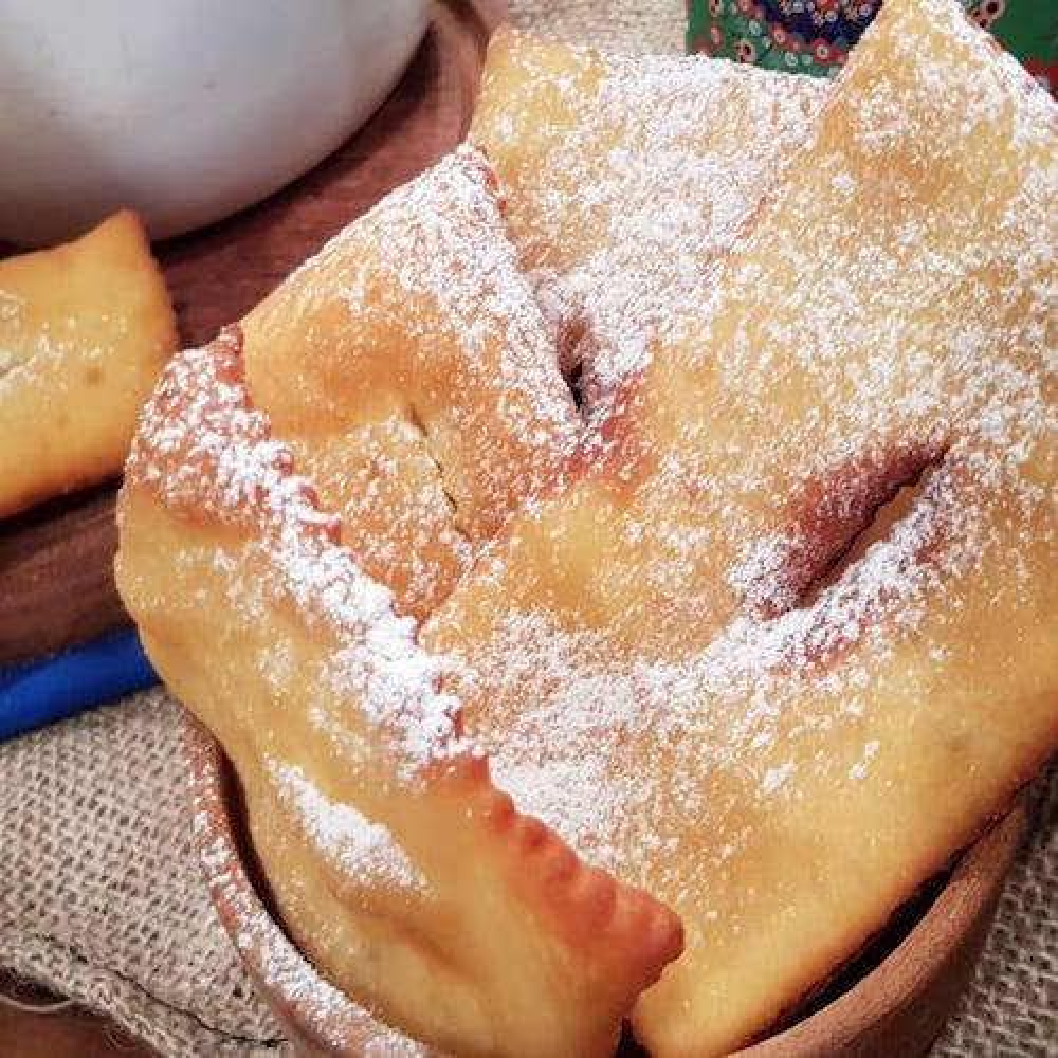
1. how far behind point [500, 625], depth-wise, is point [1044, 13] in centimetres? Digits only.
9.2
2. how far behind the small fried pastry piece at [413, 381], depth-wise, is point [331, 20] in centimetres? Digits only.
8.7
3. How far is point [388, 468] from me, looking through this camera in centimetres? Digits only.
31.1
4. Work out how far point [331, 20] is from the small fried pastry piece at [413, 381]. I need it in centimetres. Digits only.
11.0
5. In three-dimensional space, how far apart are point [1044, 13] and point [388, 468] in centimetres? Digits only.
14.0
